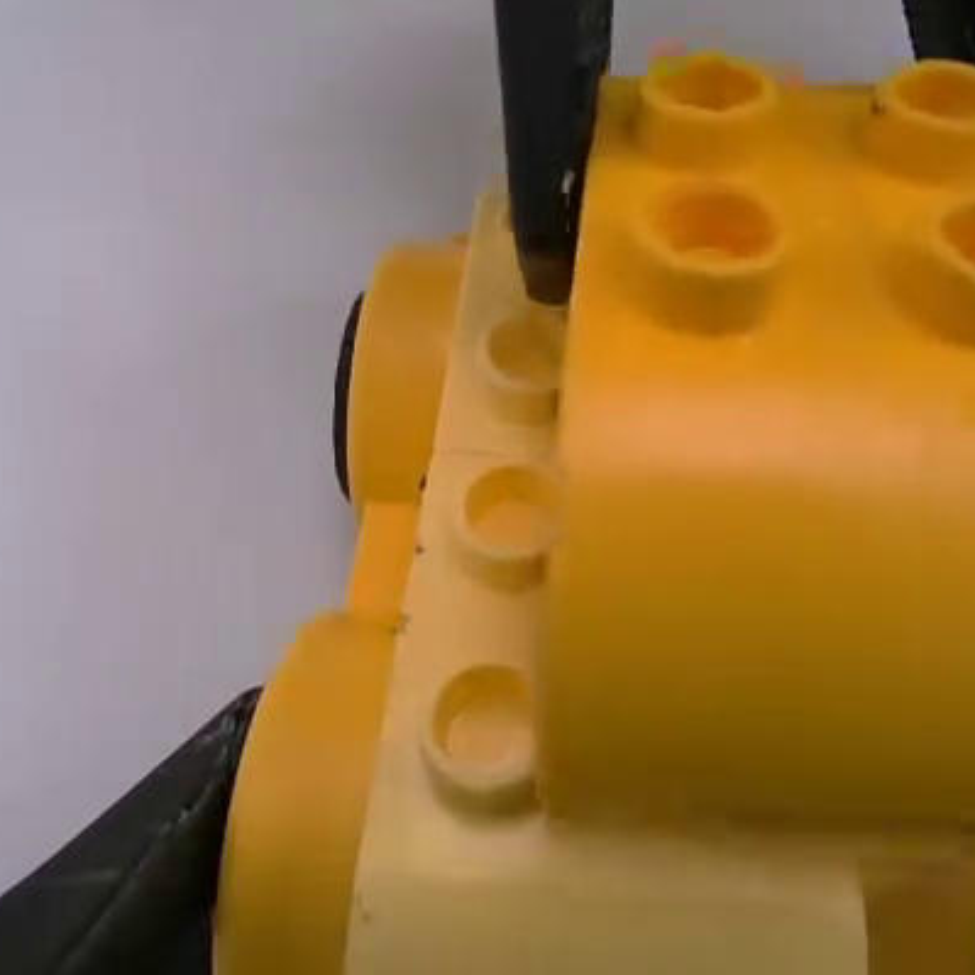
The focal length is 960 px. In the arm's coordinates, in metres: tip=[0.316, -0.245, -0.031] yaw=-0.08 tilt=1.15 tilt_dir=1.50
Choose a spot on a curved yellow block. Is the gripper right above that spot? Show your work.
Curved yellow block: pixel (858, 560)
Spot straight below the gripper: (556, 744)
Error right in the image ≈ 0.018 m
Error up in the image ≈ -0.009 m (measured parallel to the ground, though from here the point appears above the landing spot)
Image right, in the arm's axes = (cos(yaw), sin(yaw)) = (cos(-0.08), sin(-0.08)) = (0.997, -0.080)
Image up, in the arm's axes = (-sin(yaw), cos(yaw)) = (0.080, 0.997)
Move = error right × image right + error up × image up = 0.018 × (0.997, -0.080) + (-0.009) × (0.080, 0.997) = (0.017, -0.010) m
Target = tip + move = (0.316, -0.245) + (0.017, -0.010) = (0.333, -0.255) m
Distance to move = √(0.017² + (-0.010)²) = 0.01972 m
Lined up (within 0.02 m)? 0.01972 < 0.02, so yes
